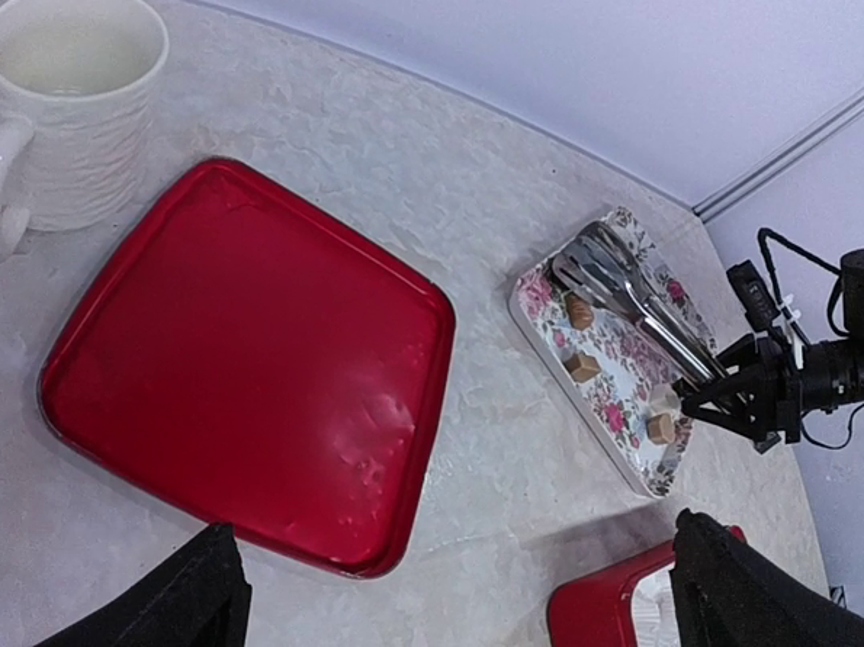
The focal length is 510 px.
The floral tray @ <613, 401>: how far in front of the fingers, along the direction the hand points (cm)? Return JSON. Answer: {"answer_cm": 26.2}
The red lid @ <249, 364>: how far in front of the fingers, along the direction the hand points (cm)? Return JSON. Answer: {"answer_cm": 13.7}
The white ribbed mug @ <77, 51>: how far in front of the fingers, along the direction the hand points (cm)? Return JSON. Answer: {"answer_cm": 16.8}
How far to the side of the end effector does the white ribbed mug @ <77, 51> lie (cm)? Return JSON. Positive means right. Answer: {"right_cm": -19.3}
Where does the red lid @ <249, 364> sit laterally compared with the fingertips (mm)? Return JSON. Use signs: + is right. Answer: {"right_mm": -100}
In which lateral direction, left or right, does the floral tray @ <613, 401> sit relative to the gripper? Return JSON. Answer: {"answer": "right"}
